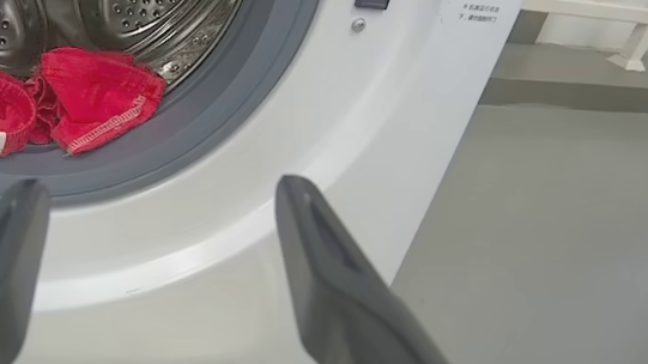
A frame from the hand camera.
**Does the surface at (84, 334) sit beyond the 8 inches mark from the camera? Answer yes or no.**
Yes.

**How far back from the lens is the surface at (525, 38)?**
Approximately 164.1 centimetres.

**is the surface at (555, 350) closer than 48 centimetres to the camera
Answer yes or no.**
No.

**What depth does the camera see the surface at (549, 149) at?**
I'd say 133.8 centimetres.

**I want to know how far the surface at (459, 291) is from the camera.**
It's roughly 91.0 centimetres from the lens.

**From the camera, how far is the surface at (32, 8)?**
Roughly 58.5 centimetres.

